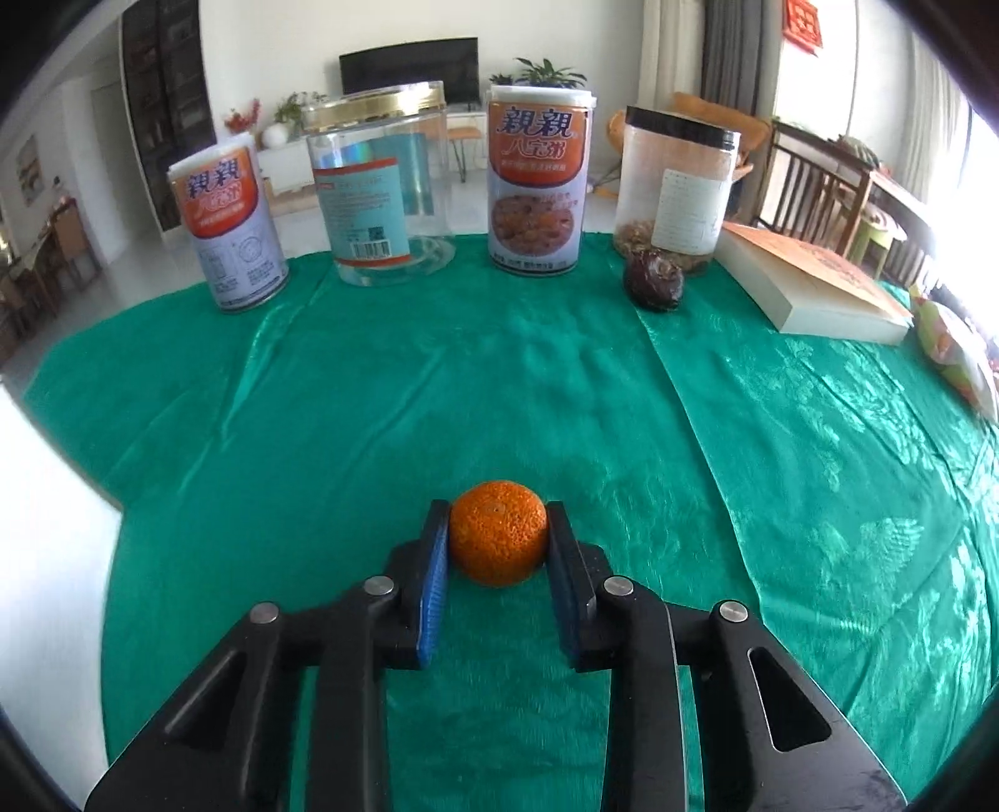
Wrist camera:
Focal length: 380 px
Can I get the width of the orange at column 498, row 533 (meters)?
About 0.028 meters.
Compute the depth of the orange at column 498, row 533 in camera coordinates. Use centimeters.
About 10.1 centimeters.
